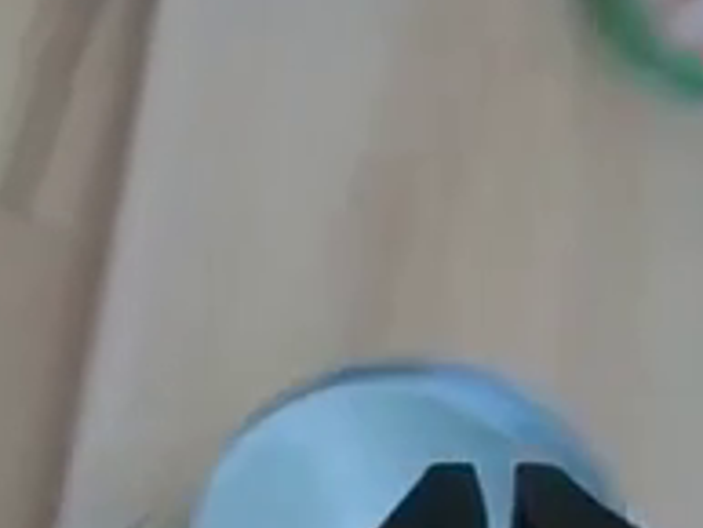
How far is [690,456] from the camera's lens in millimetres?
300

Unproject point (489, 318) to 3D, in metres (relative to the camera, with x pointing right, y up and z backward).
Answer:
(0.035, -0.014, -0.297)

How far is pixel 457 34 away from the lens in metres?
0.329

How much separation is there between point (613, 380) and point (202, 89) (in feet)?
0.418

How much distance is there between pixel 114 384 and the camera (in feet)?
0.848

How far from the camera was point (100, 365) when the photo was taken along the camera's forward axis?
0.259 metres

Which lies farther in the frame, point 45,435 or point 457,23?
point 457,23

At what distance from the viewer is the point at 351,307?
0.935ft

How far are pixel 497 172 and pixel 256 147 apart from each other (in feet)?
0.216

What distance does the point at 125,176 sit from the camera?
0.281 m

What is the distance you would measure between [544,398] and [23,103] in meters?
0.162

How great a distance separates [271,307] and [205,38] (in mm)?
73

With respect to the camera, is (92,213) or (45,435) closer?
(45,435)

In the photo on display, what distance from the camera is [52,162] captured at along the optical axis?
1.058 feet

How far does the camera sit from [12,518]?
283mm

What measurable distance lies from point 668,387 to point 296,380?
0.333 ft

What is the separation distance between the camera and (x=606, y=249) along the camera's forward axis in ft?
1.041

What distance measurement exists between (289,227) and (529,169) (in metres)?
0.072

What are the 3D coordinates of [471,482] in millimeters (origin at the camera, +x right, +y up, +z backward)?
(11, -19, -102)

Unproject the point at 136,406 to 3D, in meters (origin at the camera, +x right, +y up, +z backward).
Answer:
(-0.047, -0.031, -0.258)
